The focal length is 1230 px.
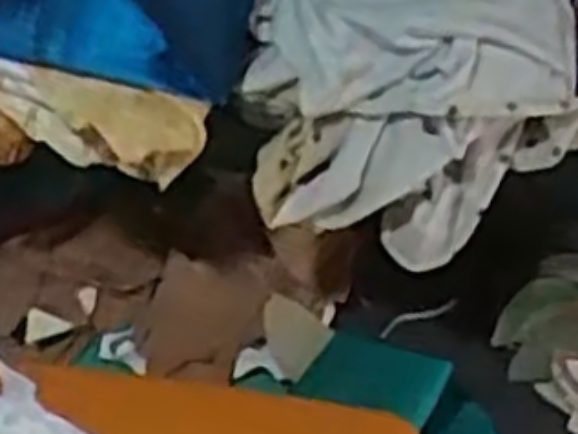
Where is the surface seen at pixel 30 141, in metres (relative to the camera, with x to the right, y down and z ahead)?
(-0.161, -0.047, 0.776)

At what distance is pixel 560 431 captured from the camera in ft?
2.845

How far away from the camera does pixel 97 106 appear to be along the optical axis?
71.9 cm

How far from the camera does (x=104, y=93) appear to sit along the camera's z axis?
2.355 feet

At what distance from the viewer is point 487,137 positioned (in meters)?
0.703

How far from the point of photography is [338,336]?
35.05 inches

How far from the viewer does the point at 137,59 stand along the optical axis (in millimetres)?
712

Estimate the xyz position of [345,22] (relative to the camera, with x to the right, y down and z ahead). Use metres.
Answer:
(0.032, -0.110, 0.697)

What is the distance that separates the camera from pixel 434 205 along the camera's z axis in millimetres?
737

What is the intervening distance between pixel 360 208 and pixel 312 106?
0.070 meters

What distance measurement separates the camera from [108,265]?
96.1 centimetres

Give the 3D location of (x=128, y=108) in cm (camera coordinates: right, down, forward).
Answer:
(-9.3, -6.3, 71.9)

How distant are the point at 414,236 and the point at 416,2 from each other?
5.58 inches

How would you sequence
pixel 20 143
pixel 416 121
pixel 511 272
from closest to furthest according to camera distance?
pixel 416 121 < pixel 20 143 < pixel 511 272

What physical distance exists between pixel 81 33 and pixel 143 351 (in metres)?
0.309

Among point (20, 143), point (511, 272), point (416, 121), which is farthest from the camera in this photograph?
point (511, 272)

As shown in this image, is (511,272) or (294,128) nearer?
(294,128)

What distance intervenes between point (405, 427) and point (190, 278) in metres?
0.280

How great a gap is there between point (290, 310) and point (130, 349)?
0.414ft

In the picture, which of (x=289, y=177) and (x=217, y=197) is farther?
(x=217, y=197)

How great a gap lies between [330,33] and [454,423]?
1.008ft

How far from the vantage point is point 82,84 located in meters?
0.717

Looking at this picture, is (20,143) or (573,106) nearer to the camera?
(573,106)
